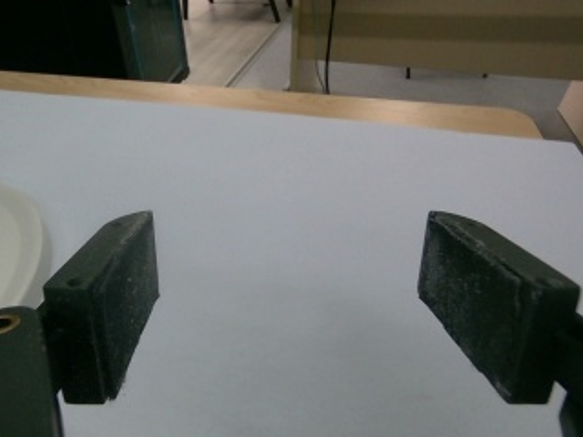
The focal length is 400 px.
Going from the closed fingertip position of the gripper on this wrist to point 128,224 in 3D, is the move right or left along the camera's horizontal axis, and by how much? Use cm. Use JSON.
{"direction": "left", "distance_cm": 3.8}

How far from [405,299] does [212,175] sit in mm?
153

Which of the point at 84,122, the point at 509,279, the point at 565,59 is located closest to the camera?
the point at 509,279

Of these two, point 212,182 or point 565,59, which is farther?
point 565,59

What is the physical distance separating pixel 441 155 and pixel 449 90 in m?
2.11

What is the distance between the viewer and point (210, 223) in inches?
9.40

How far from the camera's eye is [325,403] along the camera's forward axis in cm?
15.9

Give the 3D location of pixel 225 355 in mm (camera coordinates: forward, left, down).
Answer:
(172, 30, 61)

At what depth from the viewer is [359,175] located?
27.9 centimetres

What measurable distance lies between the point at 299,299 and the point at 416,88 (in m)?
2.23

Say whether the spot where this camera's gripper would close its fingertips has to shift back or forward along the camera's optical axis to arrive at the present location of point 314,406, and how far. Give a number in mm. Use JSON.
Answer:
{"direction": "forward", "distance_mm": 45}

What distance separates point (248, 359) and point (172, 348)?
35 mm

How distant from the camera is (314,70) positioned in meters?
1.77

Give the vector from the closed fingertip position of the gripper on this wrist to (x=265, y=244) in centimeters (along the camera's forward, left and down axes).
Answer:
(11.3, 1.5, 0.7)

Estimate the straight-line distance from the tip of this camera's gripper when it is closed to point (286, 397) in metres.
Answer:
0.08

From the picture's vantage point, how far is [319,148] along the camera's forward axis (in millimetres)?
306

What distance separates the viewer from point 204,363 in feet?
0.56

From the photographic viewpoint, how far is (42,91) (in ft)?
1.39

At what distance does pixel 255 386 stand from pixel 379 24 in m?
1.40

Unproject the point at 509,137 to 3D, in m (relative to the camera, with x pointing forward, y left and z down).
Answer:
(0.322, -0.168, -0.063)

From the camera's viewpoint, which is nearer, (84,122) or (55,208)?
(55,208)

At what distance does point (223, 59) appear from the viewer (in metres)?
2.57

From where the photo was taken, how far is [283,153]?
0.30m

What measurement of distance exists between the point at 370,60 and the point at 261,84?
971mm

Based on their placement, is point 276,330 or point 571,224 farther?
point 571,224

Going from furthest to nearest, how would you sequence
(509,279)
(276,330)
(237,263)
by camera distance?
(237,263) > (276,330) > (509,279)

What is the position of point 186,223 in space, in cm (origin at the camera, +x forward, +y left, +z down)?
(23.8, 6.5, 0.3)
